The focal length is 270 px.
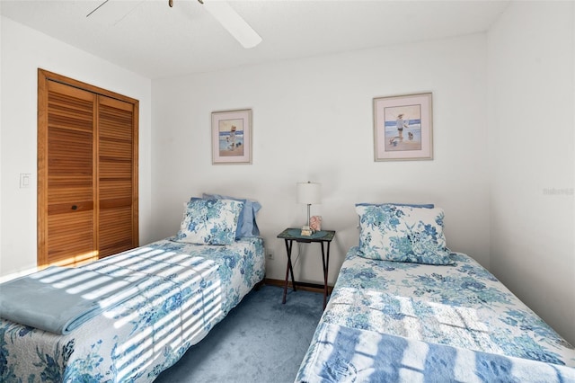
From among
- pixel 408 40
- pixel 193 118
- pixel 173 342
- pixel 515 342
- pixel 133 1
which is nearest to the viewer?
pixel 515 342

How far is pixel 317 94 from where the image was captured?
2863 millimetres

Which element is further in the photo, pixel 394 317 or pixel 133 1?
pixel 133 1

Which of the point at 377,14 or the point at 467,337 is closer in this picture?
the point at 467,337

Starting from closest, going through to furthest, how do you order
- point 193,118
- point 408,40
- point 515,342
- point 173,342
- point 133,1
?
point 515,342 < point 173,342 < point 133,1 < point 408,40 < point 193,118

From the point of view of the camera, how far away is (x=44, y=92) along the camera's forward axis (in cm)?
239

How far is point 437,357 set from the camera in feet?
3.08

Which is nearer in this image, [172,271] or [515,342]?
[515,342]

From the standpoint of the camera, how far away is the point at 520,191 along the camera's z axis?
1.93m

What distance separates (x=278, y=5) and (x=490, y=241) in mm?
2681

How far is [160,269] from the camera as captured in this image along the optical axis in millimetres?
1916

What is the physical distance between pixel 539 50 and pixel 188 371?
2966mm

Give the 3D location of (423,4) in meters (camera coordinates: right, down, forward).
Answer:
(1.03, -1.41, 2.04)

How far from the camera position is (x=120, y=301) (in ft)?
4.68

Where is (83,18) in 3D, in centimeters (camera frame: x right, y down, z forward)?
(-165, -140, 219)

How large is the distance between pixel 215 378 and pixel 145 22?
2.70 metres

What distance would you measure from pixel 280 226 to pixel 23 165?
2340 mm

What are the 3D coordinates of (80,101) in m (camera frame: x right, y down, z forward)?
(-2.07, -0.90, 2.71)

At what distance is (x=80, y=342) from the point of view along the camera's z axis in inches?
45.3

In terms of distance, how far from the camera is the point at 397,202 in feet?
8.63

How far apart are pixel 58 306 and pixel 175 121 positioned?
2608mm

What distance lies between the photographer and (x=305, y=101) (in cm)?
290

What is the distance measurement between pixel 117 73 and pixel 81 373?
3.07m
